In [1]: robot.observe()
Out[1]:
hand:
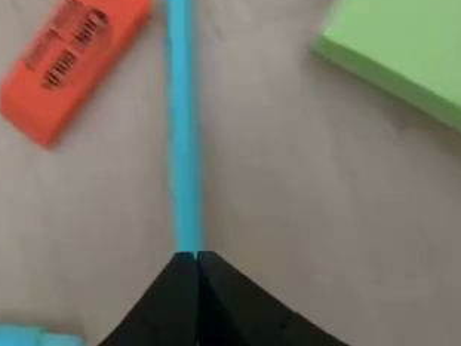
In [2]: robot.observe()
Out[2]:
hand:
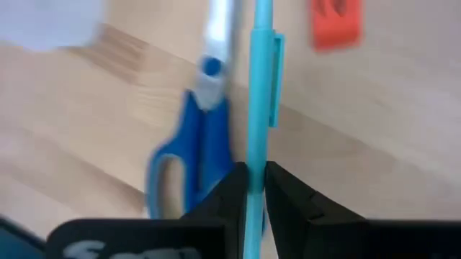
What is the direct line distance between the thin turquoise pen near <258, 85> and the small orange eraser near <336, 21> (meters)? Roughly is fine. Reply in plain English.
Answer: Taking depth into account, the thin turquoise pen near <258, 85> and the small orange eraser near <336, 21> are 0.05 m apart.
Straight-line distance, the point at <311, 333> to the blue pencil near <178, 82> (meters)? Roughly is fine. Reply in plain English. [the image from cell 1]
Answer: The direct distance between the point at <311, 333> and the blue pencil near <178, 82> works out to 0.07 m.
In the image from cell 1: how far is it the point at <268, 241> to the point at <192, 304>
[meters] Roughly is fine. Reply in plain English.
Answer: The segment joining the point at <268, 241> and the point at <192, 304> has a length of 0.05 m.
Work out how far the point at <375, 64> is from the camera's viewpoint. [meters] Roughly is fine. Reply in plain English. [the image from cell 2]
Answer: From the look of it, the point at <375, 64> is 0.11 m from the camera.
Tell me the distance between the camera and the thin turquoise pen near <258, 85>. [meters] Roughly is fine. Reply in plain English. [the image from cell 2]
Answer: Relative to the camera, the thin turquoise pen near <258, 85> sits at a depth of 0.09 m.
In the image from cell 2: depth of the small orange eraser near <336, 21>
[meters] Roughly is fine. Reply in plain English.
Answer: From the look of it, the small orange eraser near <336, 21> is 0.11 m from the camera.
